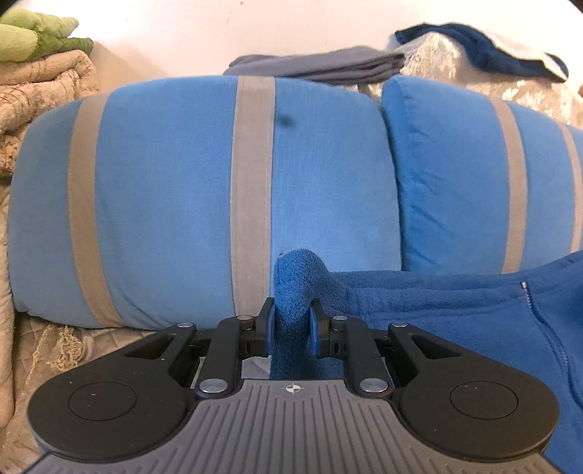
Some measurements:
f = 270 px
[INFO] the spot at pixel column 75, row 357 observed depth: 0.237 meters.
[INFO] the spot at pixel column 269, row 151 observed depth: 0.261 meters.
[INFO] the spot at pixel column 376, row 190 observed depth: 0.292 meters.
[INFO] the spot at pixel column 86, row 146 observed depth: 0.223 meters.
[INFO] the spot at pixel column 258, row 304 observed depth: 0.290 meters.
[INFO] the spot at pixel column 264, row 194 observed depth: 0.264 meters.
